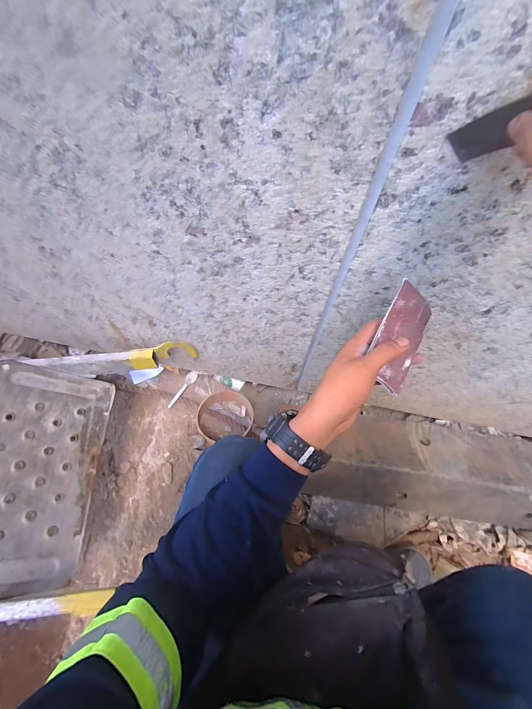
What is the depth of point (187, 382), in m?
0.876
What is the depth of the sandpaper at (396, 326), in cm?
33.0
